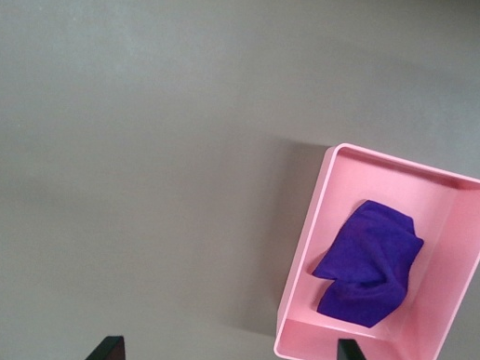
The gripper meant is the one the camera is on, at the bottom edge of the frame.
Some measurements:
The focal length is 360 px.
- distance from fingertips to the purple cloth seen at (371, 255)?
- 44.3 cm
